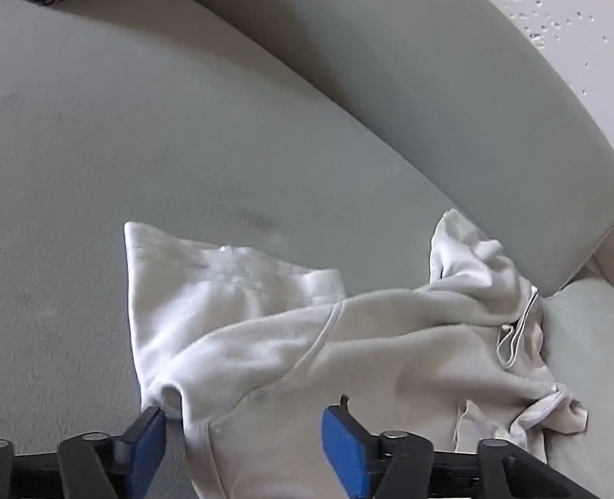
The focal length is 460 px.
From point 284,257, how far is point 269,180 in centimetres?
7.4

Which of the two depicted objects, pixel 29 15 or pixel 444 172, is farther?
pixel 444 172

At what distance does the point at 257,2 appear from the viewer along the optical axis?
1.736ft

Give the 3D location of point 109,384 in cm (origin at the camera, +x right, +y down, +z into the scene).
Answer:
(-8.0, 5.4, 16.5)

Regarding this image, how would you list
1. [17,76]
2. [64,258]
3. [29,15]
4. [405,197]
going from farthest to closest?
[405,197] → [29,15] → [17,76] → [64,258]

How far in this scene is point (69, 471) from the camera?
0.071m

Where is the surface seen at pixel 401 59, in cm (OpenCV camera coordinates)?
(12.5, -24.6, 54.5)

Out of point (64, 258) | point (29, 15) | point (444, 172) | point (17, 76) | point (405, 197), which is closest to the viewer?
point (64, 258)

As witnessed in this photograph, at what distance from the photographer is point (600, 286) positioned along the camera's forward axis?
629 millimetres

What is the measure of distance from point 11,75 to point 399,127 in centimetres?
45.3

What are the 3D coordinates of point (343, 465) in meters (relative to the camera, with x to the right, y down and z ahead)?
(0.011, 0.056, 0.109)

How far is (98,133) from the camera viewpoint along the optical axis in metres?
0.265

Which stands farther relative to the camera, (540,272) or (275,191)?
(540,272)

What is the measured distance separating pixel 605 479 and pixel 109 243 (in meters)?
0.531

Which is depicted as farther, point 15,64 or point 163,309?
point 15,64

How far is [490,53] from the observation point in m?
0.536

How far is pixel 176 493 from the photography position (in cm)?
15.0

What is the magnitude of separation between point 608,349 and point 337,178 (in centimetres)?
46.2

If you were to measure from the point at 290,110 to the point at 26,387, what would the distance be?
1.208 feet

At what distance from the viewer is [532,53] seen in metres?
0.535

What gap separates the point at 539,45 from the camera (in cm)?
59.9

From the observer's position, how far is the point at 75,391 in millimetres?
155

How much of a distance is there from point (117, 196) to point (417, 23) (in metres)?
0.468
